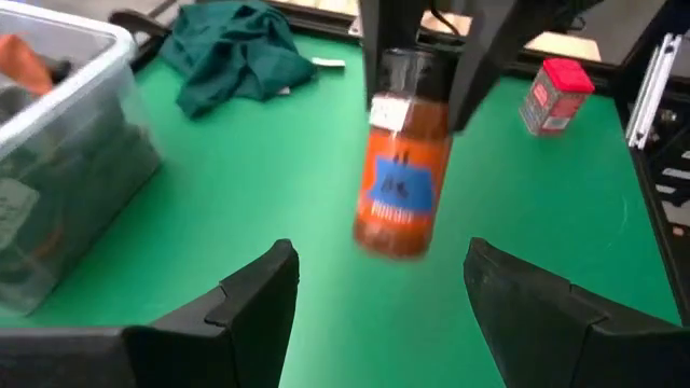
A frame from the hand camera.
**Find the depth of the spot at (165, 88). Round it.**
51 centimetres.

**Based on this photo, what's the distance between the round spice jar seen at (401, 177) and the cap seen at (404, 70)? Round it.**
5 centimetres.

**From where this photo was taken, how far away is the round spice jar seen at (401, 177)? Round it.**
18 centimetres.

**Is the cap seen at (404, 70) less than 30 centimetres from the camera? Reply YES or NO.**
YES.

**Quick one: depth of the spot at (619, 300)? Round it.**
34 centimetres.

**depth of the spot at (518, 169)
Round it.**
45 centimetres.

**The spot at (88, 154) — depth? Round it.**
32 centimetres.

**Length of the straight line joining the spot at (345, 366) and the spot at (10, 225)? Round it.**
29 centimetres.

